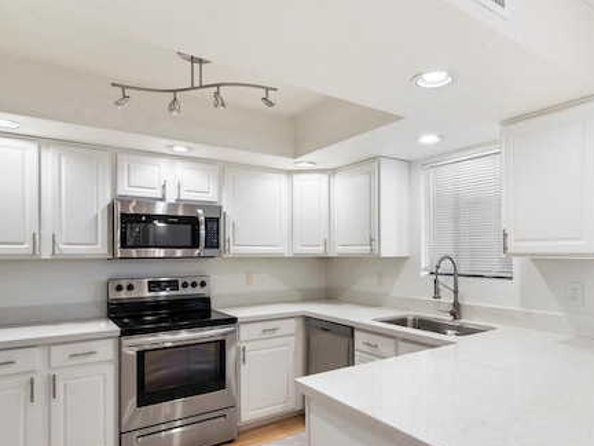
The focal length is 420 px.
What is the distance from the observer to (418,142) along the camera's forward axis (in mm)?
2768

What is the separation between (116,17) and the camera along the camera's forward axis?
139 cm

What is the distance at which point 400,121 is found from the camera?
2.34 metres

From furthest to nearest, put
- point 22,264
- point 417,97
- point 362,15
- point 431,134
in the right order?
point 22,264, point 431,134, point 417,97, point 362,15

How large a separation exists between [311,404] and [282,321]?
1.85m

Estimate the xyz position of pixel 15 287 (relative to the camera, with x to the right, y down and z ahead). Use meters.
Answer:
(-1.83, 0.43, 2.99)

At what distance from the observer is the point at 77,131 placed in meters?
2.74

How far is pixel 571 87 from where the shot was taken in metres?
1.72

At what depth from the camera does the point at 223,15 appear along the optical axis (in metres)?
1.36

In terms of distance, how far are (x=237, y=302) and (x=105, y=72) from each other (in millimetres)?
2005

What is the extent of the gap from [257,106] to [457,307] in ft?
6.74

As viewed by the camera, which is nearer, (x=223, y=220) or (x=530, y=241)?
(x=530, y=241)

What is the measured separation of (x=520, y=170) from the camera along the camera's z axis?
81.2 inches

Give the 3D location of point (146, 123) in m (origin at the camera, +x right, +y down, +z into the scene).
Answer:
(-0.94, -0.63, 2.86)

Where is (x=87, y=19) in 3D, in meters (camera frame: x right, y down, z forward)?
(-0.64, -0.63, 1.43)

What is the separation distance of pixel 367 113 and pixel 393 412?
1.88m

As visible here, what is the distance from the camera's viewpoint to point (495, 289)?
259 centimetres

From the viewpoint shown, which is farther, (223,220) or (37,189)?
(223,220)

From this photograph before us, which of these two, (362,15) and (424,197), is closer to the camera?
(362,15)

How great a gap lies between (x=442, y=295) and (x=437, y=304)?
0.26ft

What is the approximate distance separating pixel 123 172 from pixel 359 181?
5.67 feet

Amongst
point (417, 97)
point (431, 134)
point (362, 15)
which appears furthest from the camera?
point (431, 134)

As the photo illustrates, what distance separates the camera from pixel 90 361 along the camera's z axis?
8.67ft
